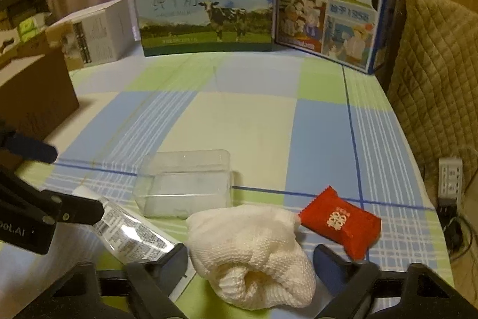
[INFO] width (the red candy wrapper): 3.3 cm
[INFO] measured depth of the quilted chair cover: 43.3 cm
